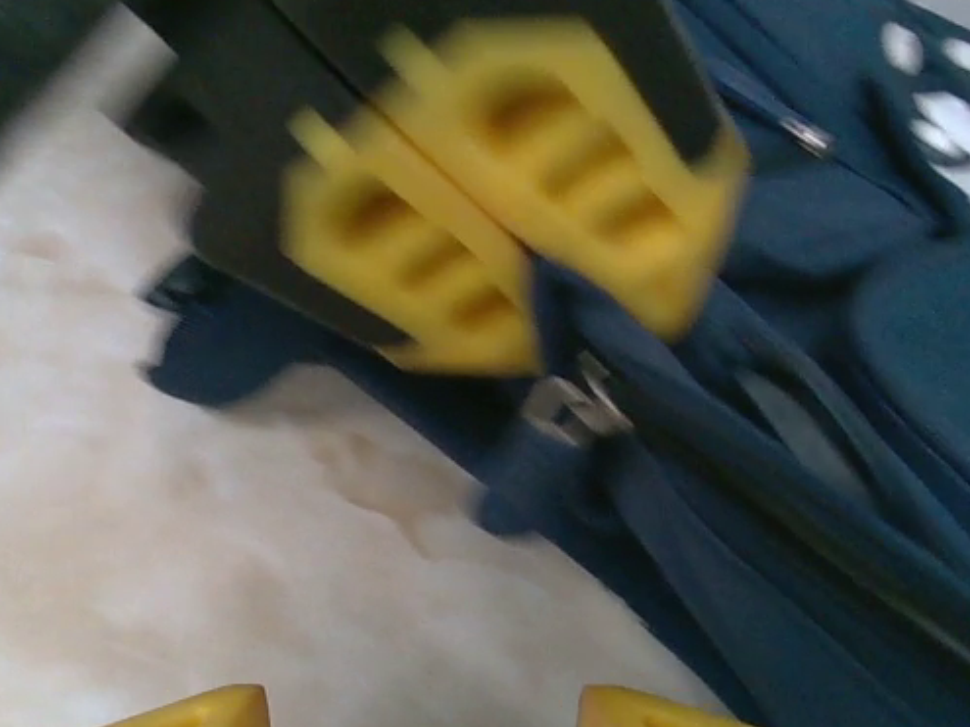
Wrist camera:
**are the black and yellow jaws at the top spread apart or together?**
They're together, closed on a bit of the bag.

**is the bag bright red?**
No, the bag is dark blue.

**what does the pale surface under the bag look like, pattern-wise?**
Mottled cream and tan, marble-like

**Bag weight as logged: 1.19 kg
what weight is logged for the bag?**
The bag is logged at 1.19 kg.

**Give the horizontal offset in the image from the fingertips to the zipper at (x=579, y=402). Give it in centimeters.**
right: 2.2

